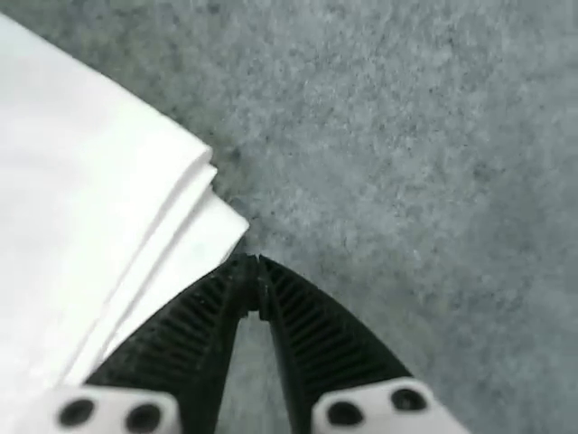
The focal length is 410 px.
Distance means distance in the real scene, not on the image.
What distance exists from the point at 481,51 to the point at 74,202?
0.160 meters

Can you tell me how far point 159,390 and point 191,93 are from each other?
105mm

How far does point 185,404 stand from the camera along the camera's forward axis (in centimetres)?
7.8

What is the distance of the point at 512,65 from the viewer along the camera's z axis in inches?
6.30

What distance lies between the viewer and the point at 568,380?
174mm

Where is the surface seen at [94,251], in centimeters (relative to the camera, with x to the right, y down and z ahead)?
(-6.5, 1.4, 14.1)

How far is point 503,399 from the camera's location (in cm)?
17.2

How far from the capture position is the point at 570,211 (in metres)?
0.167

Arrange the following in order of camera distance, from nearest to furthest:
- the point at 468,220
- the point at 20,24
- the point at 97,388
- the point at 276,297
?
the point at 97,388 → the point at 276,297 → the point at 20,24 → the point at 468,220

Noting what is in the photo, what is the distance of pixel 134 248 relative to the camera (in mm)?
139

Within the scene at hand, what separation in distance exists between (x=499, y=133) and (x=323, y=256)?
0.277 feet

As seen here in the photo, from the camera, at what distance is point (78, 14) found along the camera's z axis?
0.145 meters

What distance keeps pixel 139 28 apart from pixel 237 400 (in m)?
0.143

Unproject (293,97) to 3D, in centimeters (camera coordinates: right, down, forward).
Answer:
(0.3, -4.3, 15.3)

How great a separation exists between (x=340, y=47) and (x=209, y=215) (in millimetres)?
79

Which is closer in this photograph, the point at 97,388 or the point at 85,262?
the point at 97,388

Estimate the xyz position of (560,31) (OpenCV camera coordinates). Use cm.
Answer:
(10.9, -7.1, 16.1)

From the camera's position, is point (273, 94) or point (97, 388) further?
point (273, 94)

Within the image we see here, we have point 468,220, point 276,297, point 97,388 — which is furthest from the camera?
point 468,220

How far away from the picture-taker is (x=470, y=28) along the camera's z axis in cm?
15.7

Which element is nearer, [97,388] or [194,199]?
[97,388]

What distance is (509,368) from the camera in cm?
17.1

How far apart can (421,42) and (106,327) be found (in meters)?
0.153
